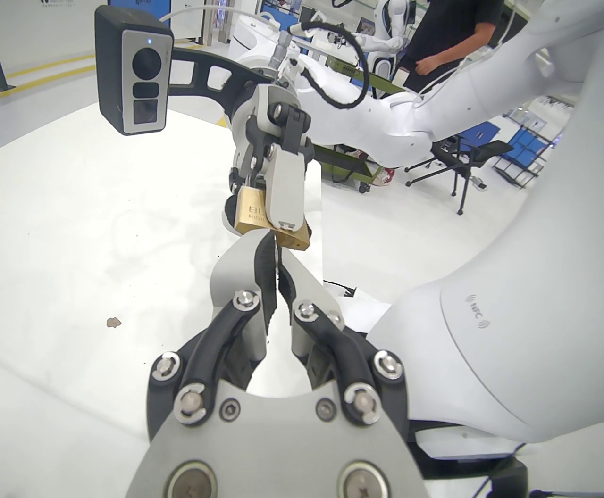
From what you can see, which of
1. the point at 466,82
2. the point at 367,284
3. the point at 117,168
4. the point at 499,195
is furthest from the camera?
the point at 499,195

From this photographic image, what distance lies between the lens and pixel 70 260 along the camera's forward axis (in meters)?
0.259

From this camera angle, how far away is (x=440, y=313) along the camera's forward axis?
274 millimetres

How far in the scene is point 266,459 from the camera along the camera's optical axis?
0.049 metres

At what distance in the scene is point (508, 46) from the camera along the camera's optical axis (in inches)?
10.60

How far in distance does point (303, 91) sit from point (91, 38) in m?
3.425

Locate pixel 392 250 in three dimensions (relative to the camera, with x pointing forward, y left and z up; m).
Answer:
(1.577, -0.749, 0.004)

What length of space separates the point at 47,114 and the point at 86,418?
7.646ft

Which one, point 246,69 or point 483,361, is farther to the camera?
point 483,361

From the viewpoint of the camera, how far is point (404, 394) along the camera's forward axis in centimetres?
6.7

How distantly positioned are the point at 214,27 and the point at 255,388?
558.2 cm

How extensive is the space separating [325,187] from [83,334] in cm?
184.6

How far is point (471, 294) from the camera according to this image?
0.247 m

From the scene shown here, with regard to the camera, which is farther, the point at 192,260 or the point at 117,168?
the point at 117,168

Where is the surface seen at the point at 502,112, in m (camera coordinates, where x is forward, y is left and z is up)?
(0.318, -0.333, 0.214)

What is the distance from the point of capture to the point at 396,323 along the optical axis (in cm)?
33.4

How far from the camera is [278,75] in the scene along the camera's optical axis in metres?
0.191

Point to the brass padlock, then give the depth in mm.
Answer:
(249, 211), 127 mm
